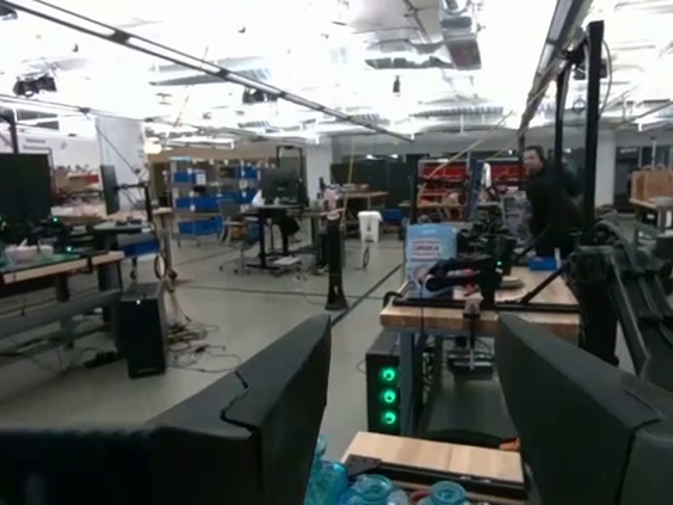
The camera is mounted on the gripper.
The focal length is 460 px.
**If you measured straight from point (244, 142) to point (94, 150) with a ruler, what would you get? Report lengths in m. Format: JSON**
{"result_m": 1.82}

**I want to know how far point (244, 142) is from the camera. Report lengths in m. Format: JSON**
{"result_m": 6.46}

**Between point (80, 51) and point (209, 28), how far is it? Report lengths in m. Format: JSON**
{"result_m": 1.68}

